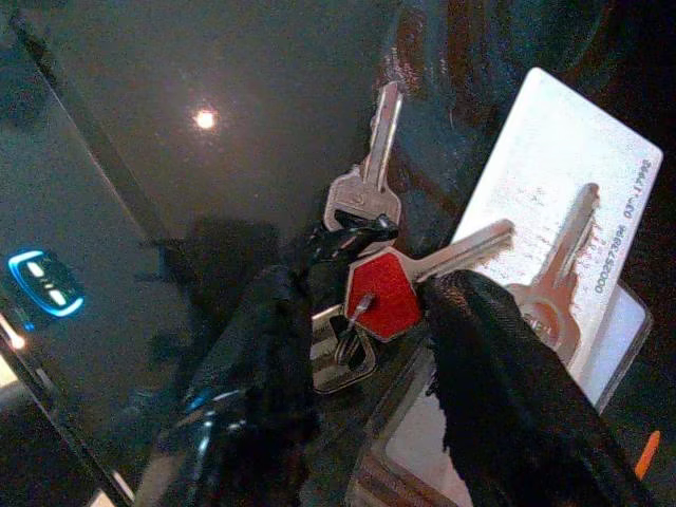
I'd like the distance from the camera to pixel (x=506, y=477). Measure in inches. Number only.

2.5

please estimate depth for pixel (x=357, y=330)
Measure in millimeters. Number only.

109

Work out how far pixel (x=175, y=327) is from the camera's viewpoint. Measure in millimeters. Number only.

105

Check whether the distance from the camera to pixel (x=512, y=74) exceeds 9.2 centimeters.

yep

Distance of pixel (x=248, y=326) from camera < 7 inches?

yep

